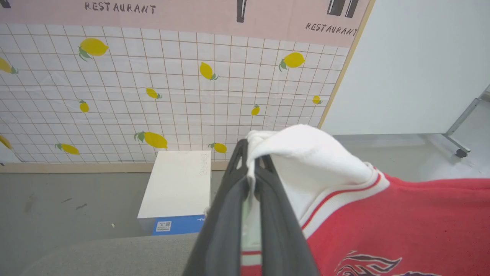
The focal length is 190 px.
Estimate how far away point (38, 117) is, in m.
0.62
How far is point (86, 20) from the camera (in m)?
0.47
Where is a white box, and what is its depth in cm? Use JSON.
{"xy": [176, 188], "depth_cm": 67.2}
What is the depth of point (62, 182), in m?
0.79
